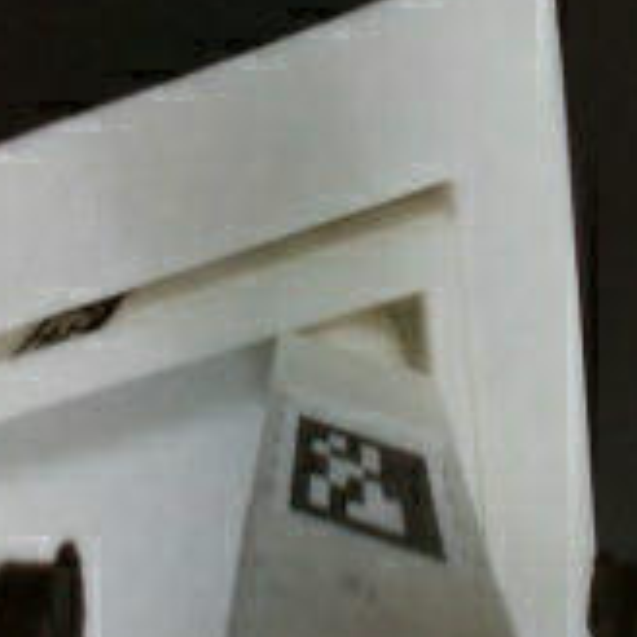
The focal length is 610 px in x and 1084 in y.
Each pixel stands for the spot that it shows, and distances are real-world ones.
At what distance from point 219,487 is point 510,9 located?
3.56 inches

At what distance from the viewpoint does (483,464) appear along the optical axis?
0.122m

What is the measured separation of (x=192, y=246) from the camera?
117 millimetres

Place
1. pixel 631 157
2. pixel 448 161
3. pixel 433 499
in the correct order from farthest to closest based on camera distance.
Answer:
pixel 631 157 > pixel 448 161 > pixel 433 499

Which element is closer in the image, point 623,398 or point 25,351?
point 25,351

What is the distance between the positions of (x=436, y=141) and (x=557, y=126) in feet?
0.070

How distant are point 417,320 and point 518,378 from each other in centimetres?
2.0

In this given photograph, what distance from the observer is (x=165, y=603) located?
157mm

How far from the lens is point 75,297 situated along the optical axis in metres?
0.120

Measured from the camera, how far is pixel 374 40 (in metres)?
0.111

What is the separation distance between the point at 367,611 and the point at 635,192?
0.339 feet

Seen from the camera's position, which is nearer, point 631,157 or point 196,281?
point 196,281

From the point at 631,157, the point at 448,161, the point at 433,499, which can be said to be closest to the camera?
the point at 433,499

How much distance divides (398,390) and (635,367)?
0.067 meters

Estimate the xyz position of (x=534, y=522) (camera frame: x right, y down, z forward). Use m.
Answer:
(0.042, 0.022, 0.123)

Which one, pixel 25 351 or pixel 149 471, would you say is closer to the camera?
pixel 25 351

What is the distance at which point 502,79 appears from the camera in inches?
4.38

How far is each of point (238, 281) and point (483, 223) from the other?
4.7cm

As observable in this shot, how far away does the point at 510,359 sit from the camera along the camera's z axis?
4.67 inches

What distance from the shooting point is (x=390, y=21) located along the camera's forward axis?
110 millimetres

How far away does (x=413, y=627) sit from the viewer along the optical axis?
0.227 ft

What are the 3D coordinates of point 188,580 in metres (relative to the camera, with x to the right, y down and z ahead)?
(-0.033, 0.037, 0.156)

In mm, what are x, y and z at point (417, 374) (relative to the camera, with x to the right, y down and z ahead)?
(20, 6, 125)
